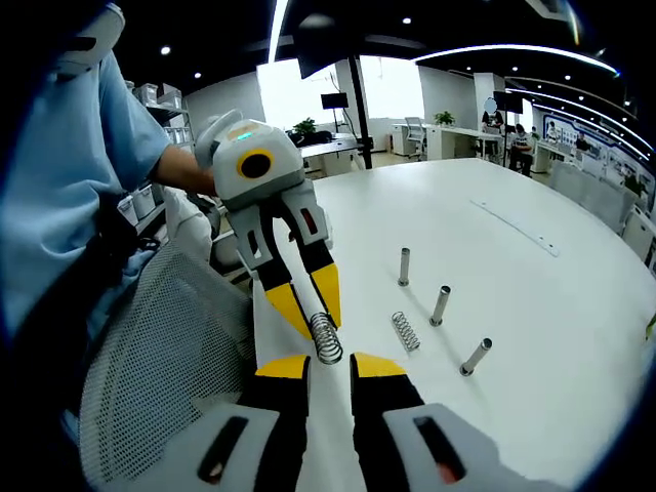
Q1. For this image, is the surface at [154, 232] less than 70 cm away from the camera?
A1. no

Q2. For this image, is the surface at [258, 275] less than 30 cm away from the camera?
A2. yes

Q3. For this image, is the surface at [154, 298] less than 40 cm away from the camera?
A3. yes

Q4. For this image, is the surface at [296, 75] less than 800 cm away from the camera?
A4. yes

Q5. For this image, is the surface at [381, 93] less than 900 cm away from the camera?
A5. yes

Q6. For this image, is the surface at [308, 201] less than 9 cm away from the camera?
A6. no

